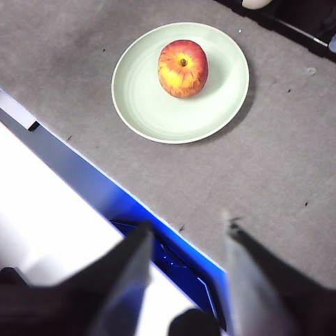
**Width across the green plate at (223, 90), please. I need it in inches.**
7.8 inches or so.

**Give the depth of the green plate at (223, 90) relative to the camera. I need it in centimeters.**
That's 46.0 centimeters.

